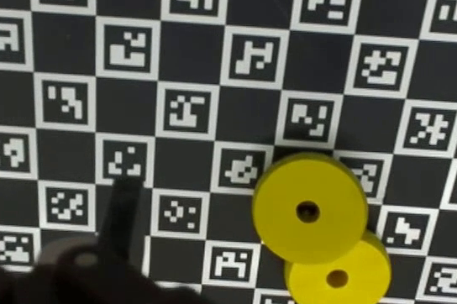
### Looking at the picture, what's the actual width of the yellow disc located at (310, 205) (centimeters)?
around 3.7 cm

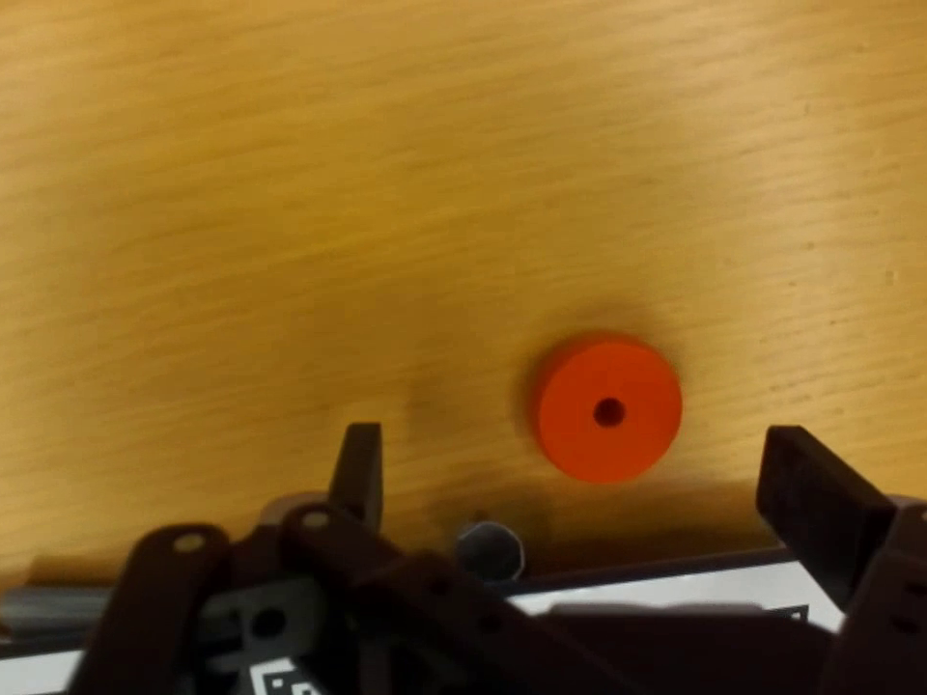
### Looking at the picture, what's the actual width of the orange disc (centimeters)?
around 3.7 cm

